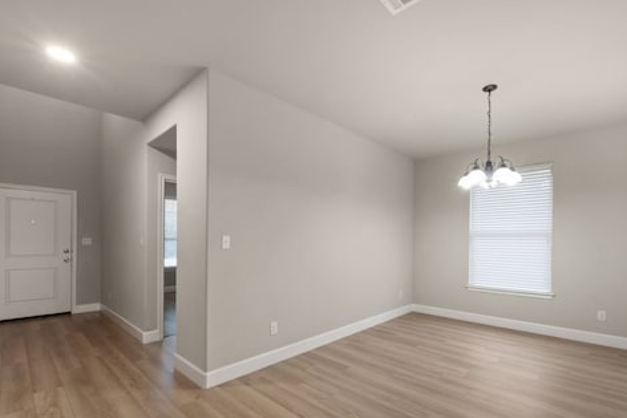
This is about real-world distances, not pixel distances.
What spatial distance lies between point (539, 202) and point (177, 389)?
478cm

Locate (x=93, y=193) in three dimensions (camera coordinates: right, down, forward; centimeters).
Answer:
(-380, -23, 590)

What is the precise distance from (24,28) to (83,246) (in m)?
4.20

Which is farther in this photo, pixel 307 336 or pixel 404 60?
pixel 307 336

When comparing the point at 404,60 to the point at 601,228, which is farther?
the point at 601,228

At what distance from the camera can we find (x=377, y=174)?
15.2ft

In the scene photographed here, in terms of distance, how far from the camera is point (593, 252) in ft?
11.5

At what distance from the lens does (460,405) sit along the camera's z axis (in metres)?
2.18

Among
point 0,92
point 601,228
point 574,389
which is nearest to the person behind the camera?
point 574,389

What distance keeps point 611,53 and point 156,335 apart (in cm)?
528

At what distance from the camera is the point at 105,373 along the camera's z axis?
9.72 feet

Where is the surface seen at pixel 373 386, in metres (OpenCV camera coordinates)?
(0.54, 1.56, 2.53)

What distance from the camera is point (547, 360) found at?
292cm

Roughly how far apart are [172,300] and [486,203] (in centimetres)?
640

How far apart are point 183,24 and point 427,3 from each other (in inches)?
63.9

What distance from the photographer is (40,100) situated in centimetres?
562

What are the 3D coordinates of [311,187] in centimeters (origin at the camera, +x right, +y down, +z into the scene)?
(1, -22, 365)

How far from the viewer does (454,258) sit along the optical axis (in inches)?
186

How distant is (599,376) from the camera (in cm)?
253

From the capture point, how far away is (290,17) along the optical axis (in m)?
2.21

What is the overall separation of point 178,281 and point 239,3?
2416 millimetres

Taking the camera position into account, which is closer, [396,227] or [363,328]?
[363,328]

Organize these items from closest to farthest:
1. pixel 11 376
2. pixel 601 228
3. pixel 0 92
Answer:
1. pixel 11 376
2. pixel 601 228
3. pixel 0 92
